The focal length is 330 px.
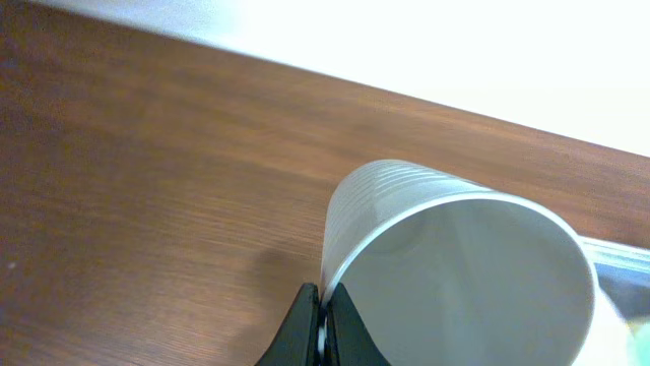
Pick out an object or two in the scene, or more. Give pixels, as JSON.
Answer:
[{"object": "grey ribbed cup", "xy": [447, 255]}]

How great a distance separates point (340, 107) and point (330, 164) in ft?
0.274

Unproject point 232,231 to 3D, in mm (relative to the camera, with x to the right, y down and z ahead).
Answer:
(-115, 58, 404)

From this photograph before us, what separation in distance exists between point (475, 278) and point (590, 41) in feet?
1.222

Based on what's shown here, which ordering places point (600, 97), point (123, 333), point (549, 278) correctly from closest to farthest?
point (549, 278)
point (123, 333)
point (600, 97)

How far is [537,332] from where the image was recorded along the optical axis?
0.116 metres

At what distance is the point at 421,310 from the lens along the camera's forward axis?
152 mm

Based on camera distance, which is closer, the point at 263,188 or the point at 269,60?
the point at 263,188

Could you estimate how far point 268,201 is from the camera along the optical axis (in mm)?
417

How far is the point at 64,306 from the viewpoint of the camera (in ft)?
1.186

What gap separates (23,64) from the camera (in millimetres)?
411

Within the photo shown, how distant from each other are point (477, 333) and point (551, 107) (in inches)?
18.63

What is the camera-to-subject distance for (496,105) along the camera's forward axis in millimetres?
483

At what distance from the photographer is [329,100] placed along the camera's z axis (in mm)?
458

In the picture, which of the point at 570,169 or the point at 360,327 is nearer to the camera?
the point at 360,327

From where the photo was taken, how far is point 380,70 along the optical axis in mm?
448

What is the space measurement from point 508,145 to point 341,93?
0.257m

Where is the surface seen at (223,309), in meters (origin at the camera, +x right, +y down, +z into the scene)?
(-0.120, 0.147, 0.384)
